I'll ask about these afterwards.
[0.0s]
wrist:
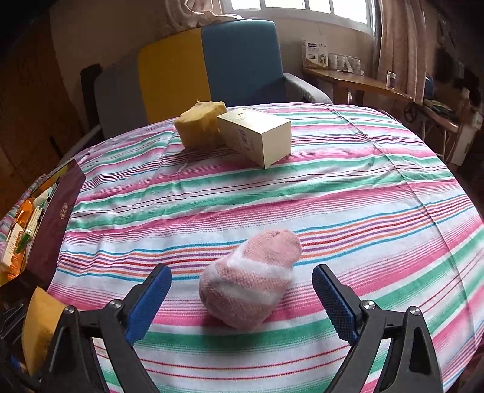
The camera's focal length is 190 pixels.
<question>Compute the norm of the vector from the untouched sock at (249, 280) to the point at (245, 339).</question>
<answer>~50 mm</answer>
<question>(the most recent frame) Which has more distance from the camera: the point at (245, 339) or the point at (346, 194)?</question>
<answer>The point at (346, 194)</answer>
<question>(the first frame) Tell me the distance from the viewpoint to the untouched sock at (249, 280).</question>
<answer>~92 mm</answer>
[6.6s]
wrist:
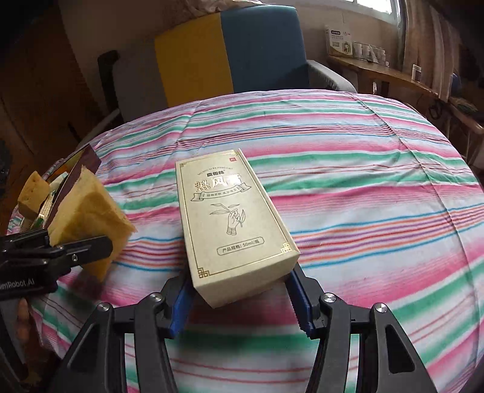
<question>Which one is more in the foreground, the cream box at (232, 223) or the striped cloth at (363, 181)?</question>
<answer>The cream box</answer>
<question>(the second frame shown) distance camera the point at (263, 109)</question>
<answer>~287 mm</answer>
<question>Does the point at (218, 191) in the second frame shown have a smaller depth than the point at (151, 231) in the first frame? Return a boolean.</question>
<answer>True</answer>
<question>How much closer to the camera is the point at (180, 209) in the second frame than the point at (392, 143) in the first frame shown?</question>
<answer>139 mm</answer>
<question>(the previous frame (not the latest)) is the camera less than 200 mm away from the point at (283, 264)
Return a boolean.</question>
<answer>True</answer>
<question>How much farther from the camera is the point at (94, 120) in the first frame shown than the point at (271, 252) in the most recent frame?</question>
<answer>749 mm</answer>
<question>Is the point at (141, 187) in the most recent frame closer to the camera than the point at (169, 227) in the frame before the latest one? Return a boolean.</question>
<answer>False</answer>
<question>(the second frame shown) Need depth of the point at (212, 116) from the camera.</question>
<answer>~309 mm</answer>
